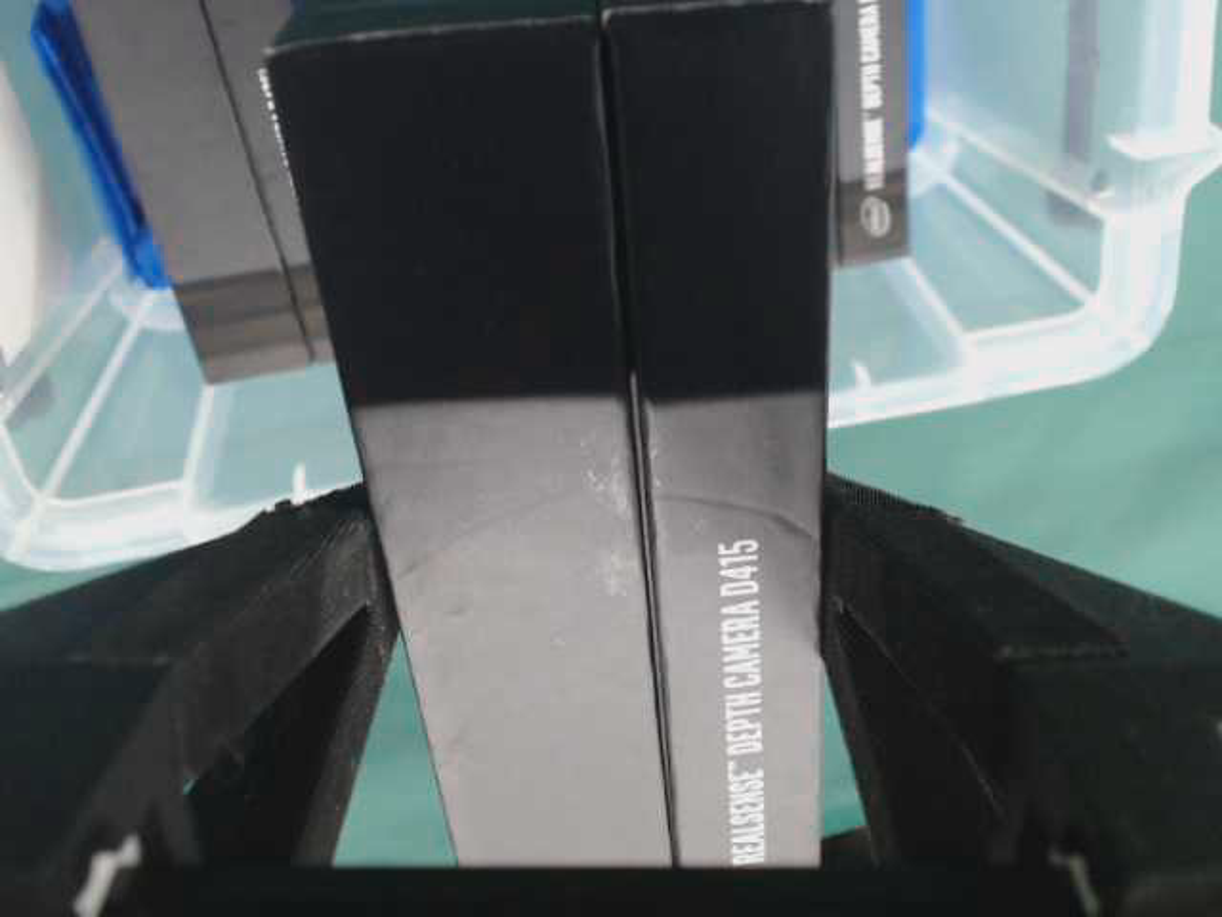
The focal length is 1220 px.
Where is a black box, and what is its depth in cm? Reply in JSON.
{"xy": [722, 85], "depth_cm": 11.6}
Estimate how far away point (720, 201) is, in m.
0.122
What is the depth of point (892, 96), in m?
0.334
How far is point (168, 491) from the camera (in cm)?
32.4
